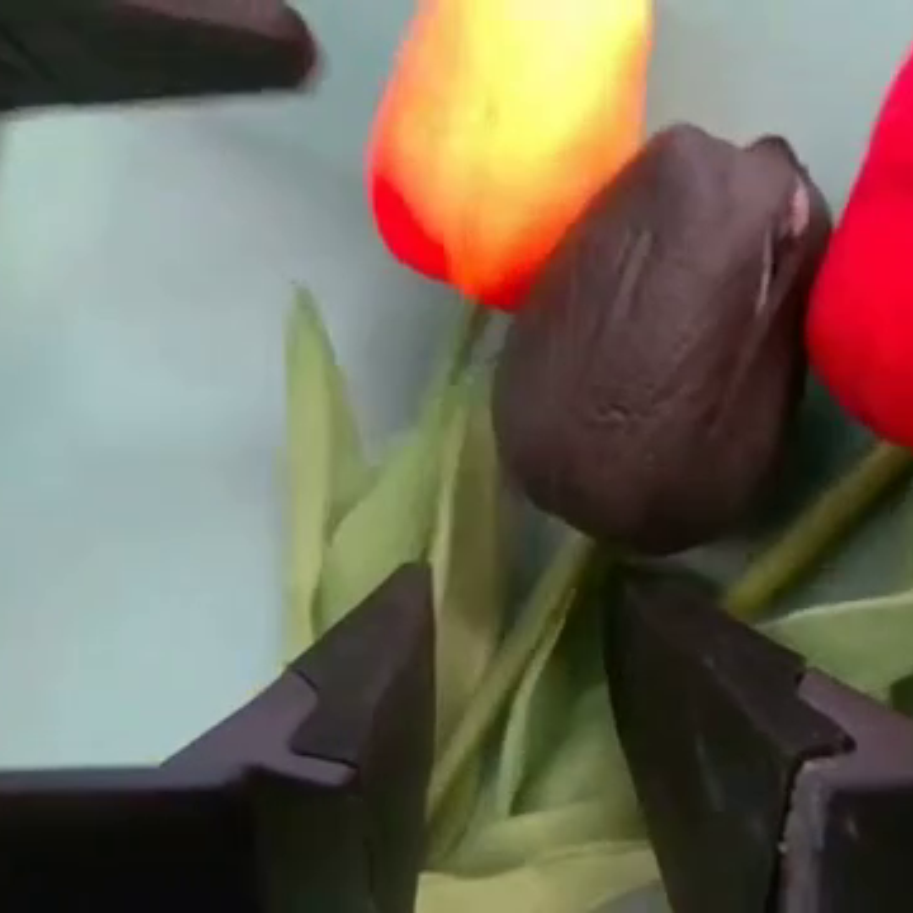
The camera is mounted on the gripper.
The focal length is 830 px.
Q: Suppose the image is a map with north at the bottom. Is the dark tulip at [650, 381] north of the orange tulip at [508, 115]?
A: yes
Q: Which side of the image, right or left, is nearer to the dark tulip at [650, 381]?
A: right
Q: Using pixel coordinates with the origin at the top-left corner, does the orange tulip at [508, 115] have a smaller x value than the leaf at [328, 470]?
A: no
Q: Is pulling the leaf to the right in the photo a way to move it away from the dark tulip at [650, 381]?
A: no
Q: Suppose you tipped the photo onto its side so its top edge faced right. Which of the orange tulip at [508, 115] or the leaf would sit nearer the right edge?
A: the orange tulip
